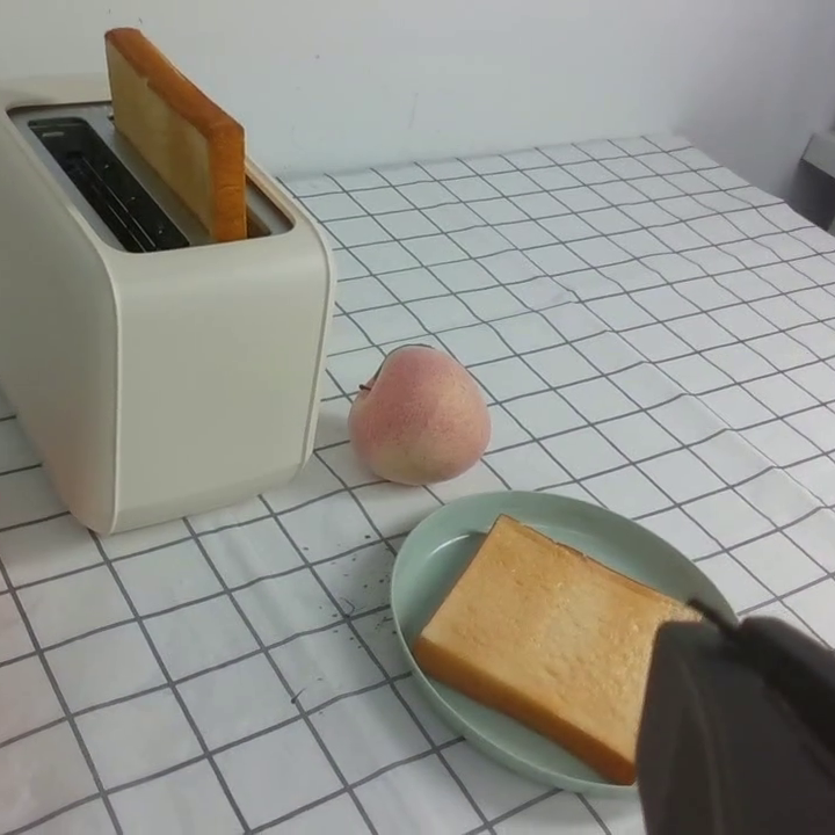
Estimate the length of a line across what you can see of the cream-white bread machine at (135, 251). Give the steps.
Physical span ≈ 24.4 cm
Opposite edges: (72, 76), (226, 503)
Span in pixels = √((226 − 72)² + (503 − 76)²) = 454 px
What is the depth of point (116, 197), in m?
0.494
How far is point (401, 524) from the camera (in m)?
0.585
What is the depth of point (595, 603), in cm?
53.9
